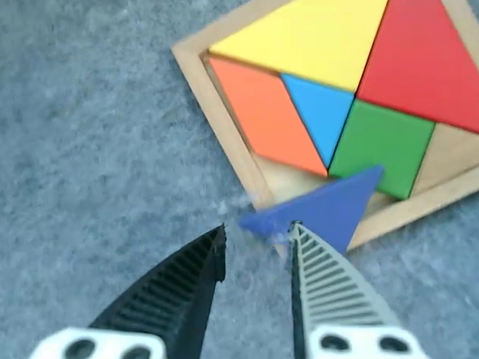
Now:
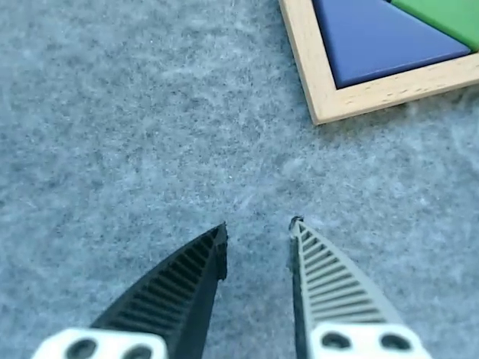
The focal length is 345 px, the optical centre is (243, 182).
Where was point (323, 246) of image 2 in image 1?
on the gripper
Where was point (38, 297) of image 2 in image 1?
out of view
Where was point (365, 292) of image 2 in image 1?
on the gripper
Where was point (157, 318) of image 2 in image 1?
on the gripper
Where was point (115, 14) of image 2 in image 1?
[117, 219]
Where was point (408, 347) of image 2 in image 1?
on the gripper
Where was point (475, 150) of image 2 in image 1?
[421, 269]
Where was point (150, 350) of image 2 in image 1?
on the gripper
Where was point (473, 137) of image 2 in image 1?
[417, 258]
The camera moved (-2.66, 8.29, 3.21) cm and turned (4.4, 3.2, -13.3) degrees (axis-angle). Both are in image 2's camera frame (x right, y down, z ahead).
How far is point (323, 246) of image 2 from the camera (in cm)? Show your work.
Match in image 1: it moves with the camera, so can't triangulate
Depth ≈ 11.1 cm
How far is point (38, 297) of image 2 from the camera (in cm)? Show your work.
Match in image 1: out of view, so can't triangulate
Depth ≈ 13.2 cm
